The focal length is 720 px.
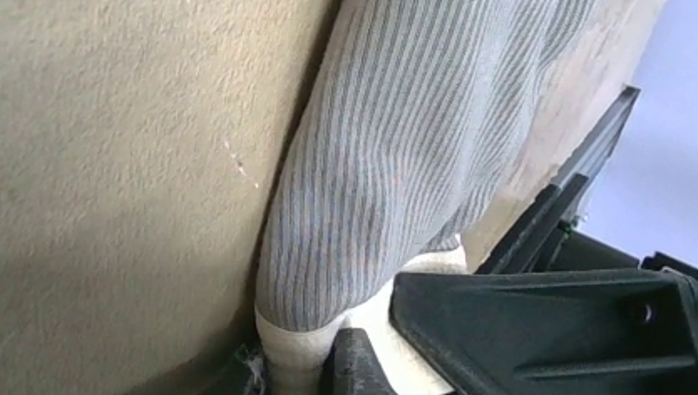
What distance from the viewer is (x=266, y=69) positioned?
107mm

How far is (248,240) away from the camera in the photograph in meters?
0.12

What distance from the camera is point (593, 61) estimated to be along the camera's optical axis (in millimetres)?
402

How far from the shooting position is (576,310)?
0.18 m

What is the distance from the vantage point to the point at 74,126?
77 millimetres

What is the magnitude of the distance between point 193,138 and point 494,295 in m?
0.10

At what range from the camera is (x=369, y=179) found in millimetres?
125

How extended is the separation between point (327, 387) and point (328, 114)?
2.03 inches

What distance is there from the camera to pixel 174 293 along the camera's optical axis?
0.362ft

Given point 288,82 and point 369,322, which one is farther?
point 369,322

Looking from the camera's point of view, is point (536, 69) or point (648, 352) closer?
point (536, 69)

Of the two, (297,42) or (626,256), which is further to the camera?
(626,256)

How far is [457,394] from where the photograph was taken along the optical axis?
0.550 ft

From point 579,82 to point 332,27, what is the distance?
297 mm

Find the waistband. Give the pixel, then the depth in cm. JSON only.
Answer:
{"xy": [298, 385], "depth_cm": 13.6}

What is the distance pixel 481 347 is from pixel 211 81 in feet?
0.33

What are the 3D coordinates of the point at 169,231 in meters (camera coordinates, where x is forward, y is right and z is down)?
(0.102, -0.025, 0.005)

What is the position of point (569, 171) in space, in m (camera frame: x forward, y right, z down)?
(0.524, 0.161, -0.019)
